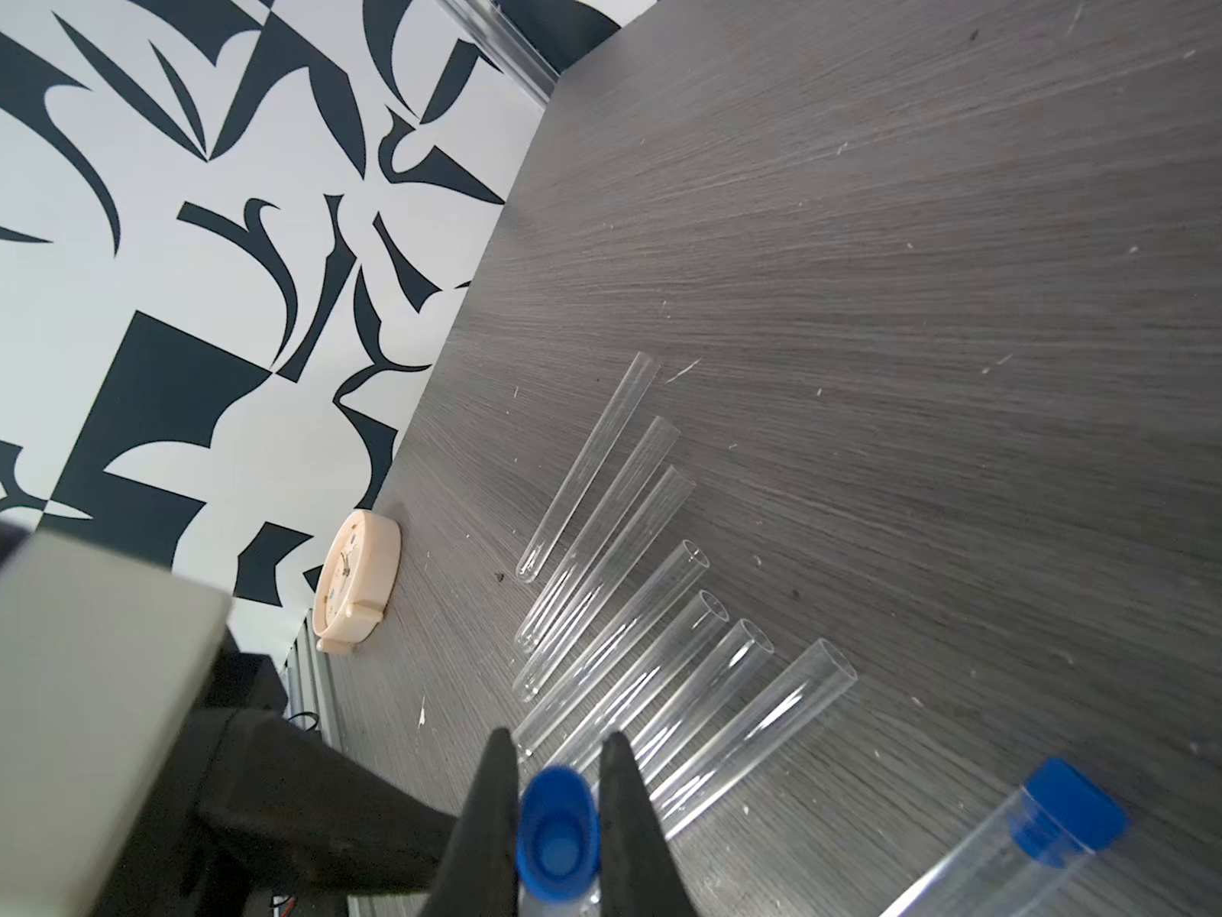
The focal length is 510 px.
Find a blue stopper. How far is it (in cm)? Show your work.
Position in the image: (1079, 813)
Edge pixels: (1033, 858), (1093, 784)
Apparent size = √((1093 − 1033)² + (858 − 784)²) = 95 px
True size ≈ 2.1 cm
Depth = focal length × true size / apparent size = 510 × 2.1 / 95 = 11.3 cm
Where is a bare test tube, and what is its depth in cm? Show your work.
Position in the image: (636, 380)
Edge pixels: (521, 579), (650, 356)
Apparent size = √((650 − 521)² + (579 − 356)²) = 258 px
True size ≈ 15.8 cm
Depth = focal length × true size / apparent size = 510 × 15.8 / 258 = 31.2 cm
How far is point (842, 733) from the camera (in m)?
0.169
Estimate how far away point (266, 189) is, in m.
0.568
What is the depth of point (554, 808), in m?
0.072
